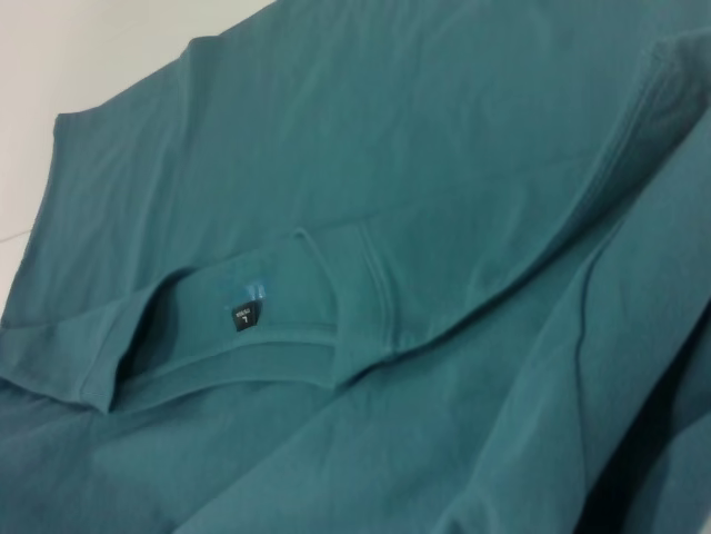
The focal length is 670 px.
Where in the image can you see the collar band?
(367, 294)

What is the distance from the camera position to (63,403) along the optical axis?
1.440 feet

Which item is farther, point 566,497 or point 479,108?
point 479,108

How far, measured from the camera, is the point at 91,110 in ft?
2.018

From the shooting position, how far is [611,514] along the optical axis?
22.3cm

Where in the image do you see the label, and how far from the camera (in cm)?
(246, 315), 37.1 cm

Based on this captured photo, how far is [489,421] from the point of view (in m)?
0.263

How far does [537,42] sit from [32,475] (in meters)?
0.384

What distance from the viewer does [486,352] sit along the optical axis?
0.899ft

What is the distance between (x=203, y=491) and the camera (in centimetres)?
33.5

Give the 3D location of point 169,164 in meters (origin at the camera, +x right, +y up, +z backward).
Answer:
(-0.141, 0.078, -0.494)

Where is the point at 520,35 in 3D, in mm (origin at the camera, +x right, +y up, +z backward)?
(80, 118, -342)

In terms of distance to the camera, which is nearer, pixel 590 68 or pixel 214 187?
pixel 590 68

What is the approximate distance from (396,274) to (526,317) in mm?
73

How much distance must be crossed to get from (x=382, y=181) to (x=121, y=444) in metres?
0.208

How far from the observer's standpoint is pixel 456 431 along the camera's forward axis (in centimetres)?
26.9

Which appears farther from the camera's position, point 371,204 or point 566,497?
point 371,204

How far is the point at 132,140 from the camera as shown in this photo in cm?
54.4

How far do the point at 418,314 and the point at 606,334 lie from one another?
89 mm
